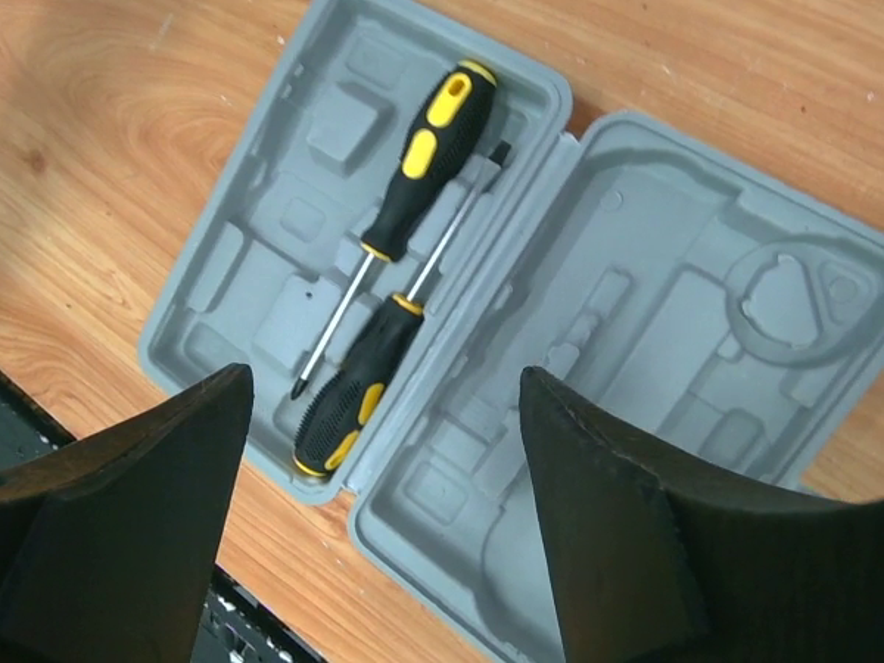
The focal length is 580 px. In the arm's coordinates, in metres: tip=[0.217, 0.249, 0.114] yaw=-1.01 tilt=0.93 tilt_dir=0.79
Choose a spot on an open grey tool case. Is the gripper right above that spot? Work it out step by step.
Open grey tool case: pixel (649, 339)
Spot straight below the gripper: (450, 361)
Gap right in the image ≈ 0.073 m
Gap up in the image ≈ 0.009 m
Image right, in the arm's axes = (cos(yaw), sin(yaw)) = (cos(-1.01), sin(-1.01)) = (0.532, -0.847)
Image up, in the arm's axes = (-sin(yaw), cos(yaw)) = (0.847, 0.532)
Move = gap right * image right + gap up * image up = 0.073 * (0.532, -0.847) + 0.009 * (0.847, 0.532) = (0.046, -0.057) m
New position = tip + move = (0.217, 0.249) + (0.046, -0.057) = (0.263, 0.192) m
Length of the move = sqrt(0.046^2 + (-0.057)^2) = 0.073 m
Lined up (within 0.02 m)? 0.073 >= 0.02, so no
